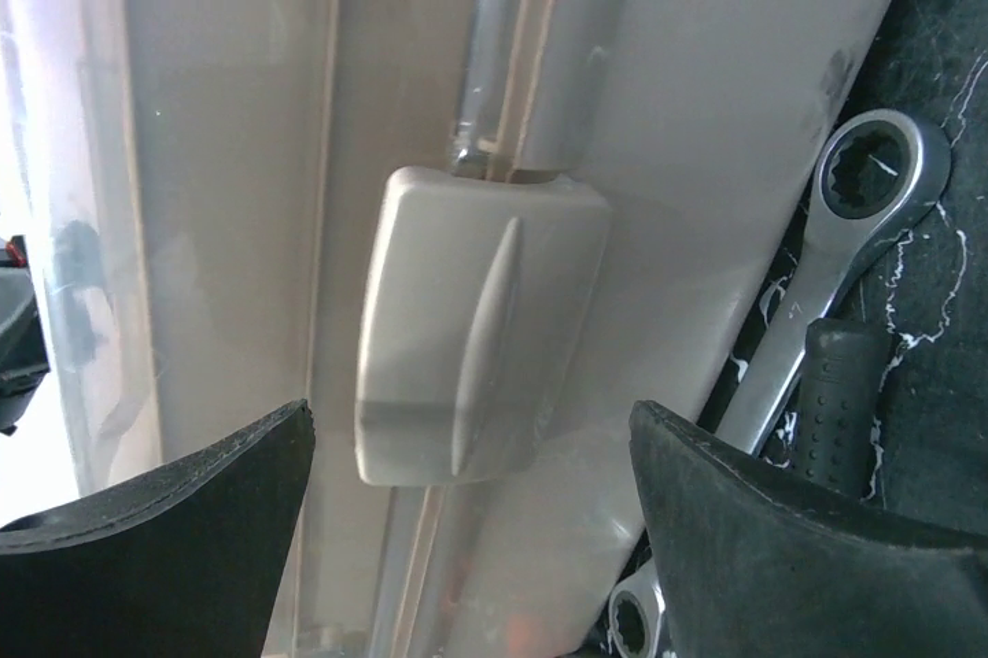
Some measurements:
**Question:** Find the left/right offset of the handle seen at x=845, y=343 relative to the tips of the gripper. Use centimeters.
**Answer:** 10.2 to the right

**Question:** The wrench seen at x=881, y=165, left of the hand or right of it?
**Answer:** right

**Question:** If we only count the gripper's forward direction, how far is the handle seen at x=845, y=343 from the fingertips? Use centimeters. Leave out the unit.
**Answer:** 1.8

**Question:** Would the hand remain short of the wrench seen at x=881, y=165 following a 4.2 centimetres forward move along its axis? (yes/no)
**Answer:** yes

